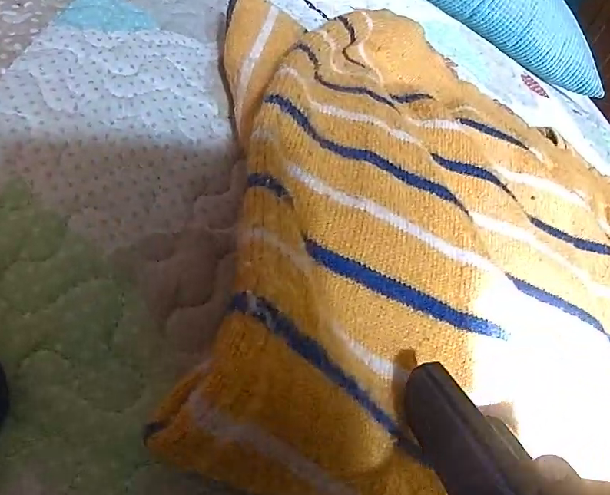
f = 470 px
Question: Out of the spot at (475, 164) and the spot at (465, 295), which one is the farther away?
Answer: the spot at (475, 164)

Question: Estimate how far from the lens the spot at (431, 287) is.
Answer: around 13.0 cm

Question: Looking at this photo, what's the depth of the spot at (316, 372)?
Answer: around 9.7 cm

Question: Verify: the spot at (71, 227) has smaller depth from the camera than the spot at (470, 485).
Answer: no

